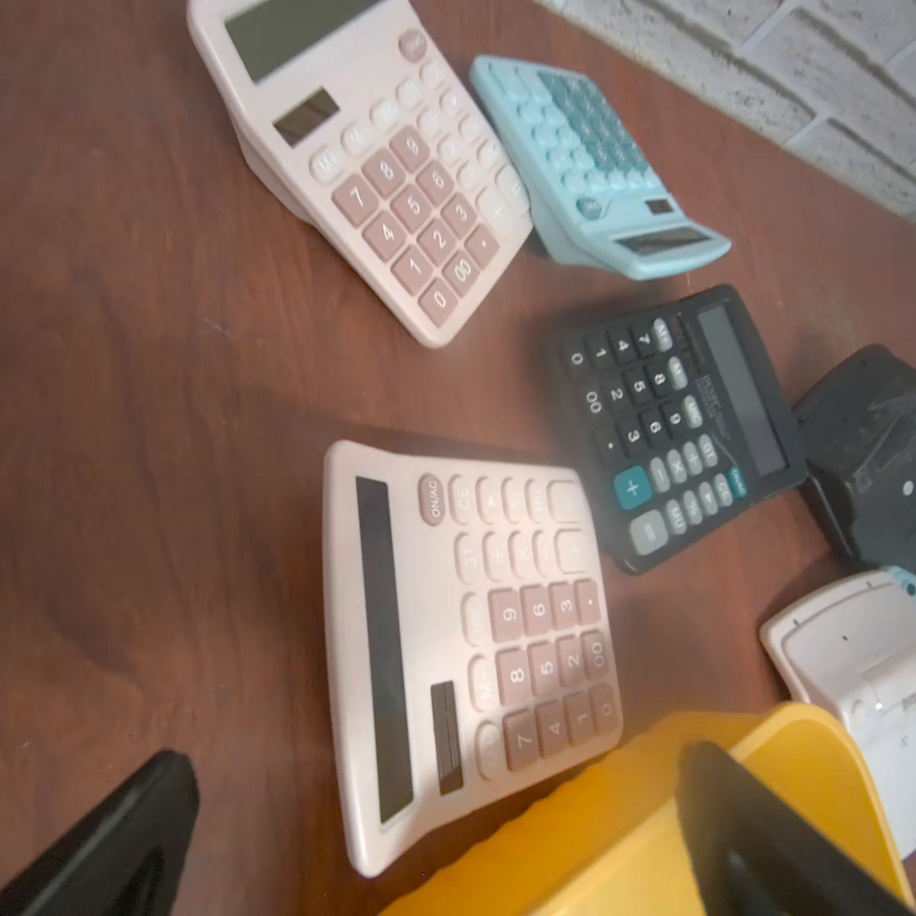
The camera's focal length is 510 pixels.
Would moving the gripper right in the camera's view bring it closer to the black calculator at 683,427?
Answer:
yes
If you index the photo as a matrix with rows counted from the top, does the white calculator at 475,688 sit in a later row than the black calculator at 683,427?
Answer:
yes
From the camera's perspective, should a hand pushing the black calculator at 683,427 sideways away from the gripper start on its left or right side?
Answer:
left
